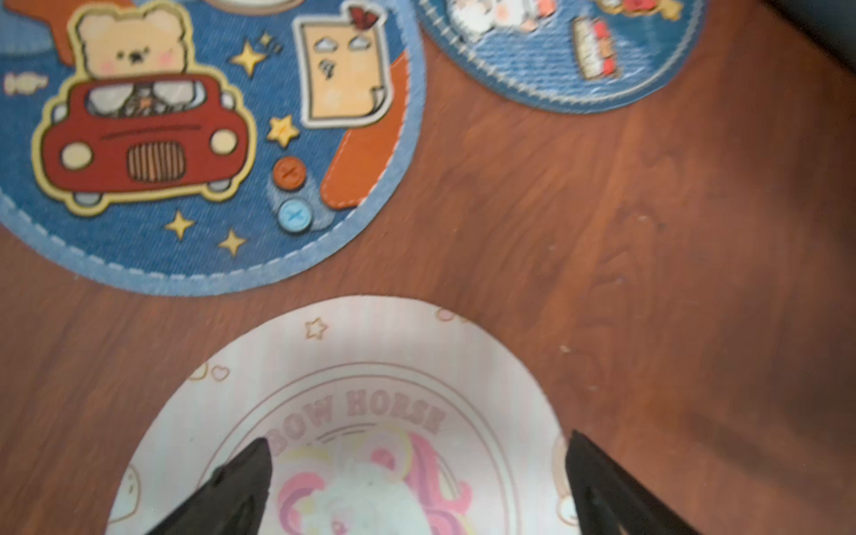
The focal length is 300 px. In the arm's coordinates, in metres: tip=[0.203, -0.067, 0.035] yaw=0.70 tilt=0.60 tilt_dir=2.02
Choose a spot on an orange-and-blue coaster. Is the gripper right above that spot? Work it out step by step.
Orange-and-blue coaster: at (209, 130)
Where the gripper would land: (410, 412)
Gap right in the picture ≈ -0.082 m
Gap up in the picture ≈ 0.107 m
Picture right, in the arm's axes = (cos(yaw), sin(yaw)) = (cos(0.70), sin(0.70)) = (0.765, 0.644)
Picture up, in the arm's axes = (-sin(yaw), cos(yaw)) = (-0.644, 0.765)
Move = gap right × picture right + gap up × picture up = -0.082 × (0.765, 0.644) + 0.107 × (-0.644, 0.765) = (-0.132, 0.029) m
Target = tip + move = (0.203, -0.067) + (-0.132, 0.029) = (0.071, -0.038) m
Length of the move = √((-0.132)² + 0.029²) = 0.135 m
Lined up (within 0.02 m)? 0.135 ≥ 0.02, so no
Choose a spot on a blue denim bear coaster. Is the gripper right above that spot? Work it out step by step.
Blue denim bear coaster: at (569, 56)
Where the gripper would land: (410, 412)
Gap right in the picture ≈ 0.079 m
Gap up in the picture ≈ 0.157 m
Picture right, in the arm's axes = (cos(yaw), sin(yaw)) = (cos(0.70), sin(0.70)) = (0.765, 0.644)
Picture up, in the arm's axes = (-sin(yaw), cos(yaw)) = (-0.644, 0.765)
Move = gap right × picture right + gap up × picture up = 0.079 × (0.765, 0.644) + 0.157 × (-0.644, 0.765) = (-0.041, 0.171) m
Target = tip + move = (0.203, -0.067) + (-0.041, 0.171) = (0.162, 0.104) m
Length of the move = √((-0.041)² + 0.171²) = 0.176 m
Lined up (within 0.02 m)? 0.176 ≥ 0.02, so no
